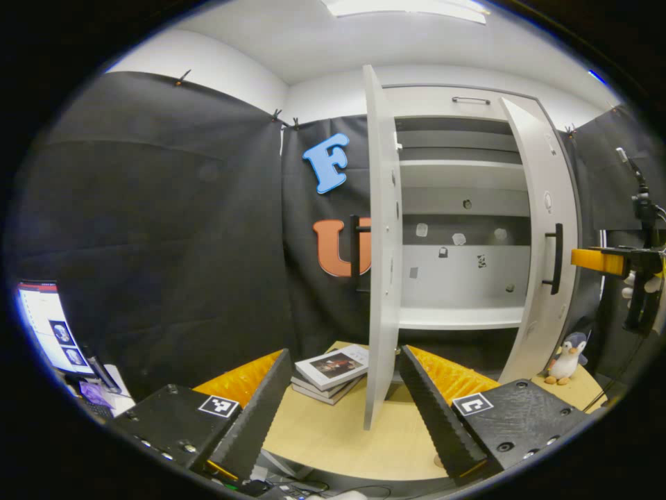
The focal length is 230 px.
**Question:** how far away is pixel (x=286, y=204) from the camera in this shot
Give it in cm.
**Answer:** 108.4 centimetres.

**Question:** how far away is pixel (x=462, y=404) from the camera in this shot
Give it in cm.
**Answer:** 5.9 centimetres.

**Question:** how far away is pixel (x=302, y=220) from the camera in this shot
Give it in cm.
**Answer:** 108.7 centimetres.

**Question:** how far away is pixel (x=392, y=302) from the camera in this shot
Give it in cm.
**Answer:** 35.9 centimetres.

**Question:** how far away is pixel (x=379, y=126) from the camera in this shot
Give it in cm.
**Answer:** 26.5 centimetres.

